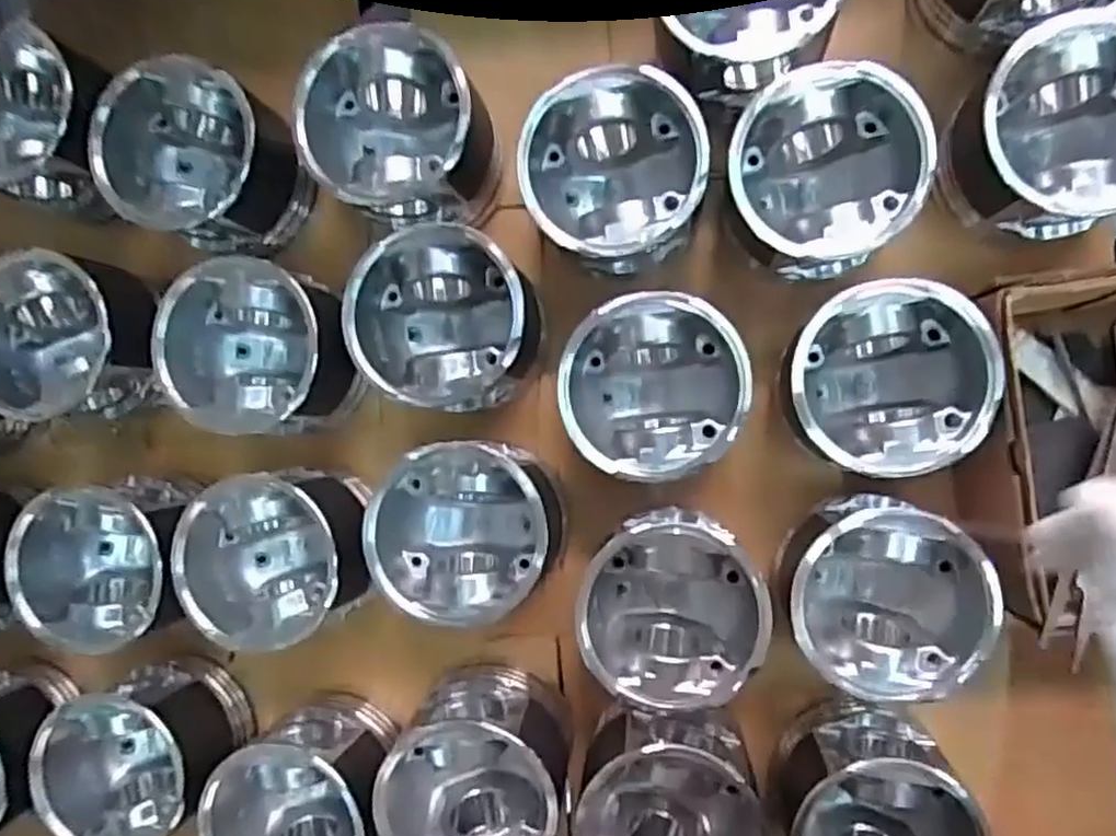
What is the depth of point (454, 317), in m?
0.451
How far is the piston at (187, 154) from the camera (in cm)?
51.7
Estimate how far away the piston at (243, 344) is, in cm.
51.0
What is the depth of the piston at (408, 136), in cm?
49.6
